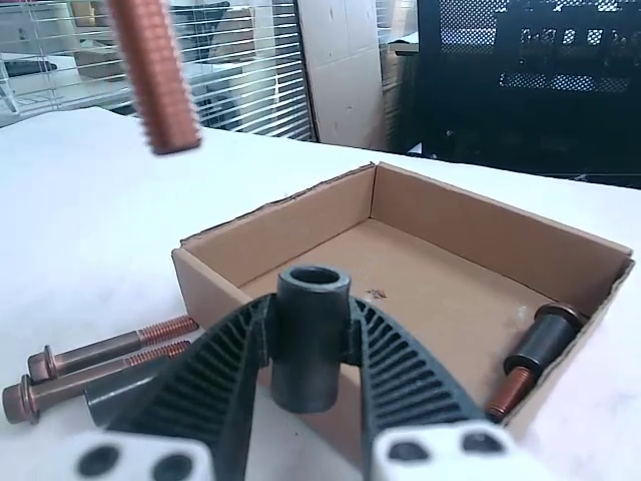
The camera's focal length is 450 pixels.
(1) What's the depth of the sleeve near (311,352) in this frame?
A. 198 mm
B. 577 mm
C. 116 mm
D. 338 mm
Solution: C.
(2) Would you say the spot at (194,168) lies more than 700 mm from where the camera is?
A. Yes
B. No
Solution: B.
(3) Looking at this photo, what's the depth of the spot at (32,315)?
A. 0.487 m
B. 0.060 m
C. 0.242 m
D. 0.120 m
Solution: C.
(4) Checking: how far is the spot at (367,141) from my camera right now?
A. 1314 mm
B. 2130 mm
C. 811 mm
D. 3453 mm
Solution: A.
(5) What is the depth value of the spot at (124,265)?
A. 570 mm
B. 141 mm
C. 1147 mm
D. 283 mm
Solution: D.
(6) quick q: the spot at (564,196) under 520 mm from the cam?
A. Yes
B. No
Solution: A.
